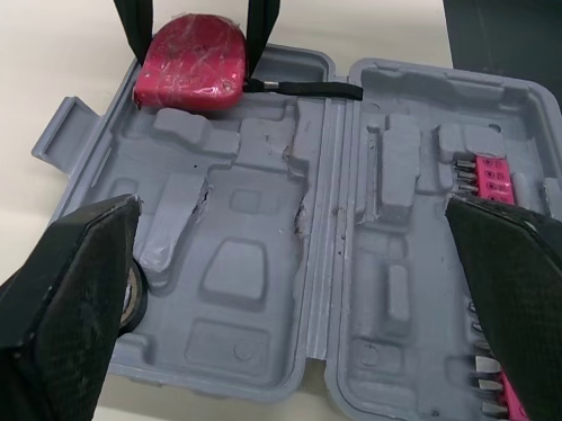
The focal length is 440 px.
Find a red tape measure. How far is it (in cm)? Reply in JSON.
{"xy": [189, 63], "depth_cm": 24.0}
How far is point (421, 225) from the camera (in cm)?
21.5
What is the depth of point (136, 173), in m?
0.23
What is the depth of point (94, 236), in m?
0.07
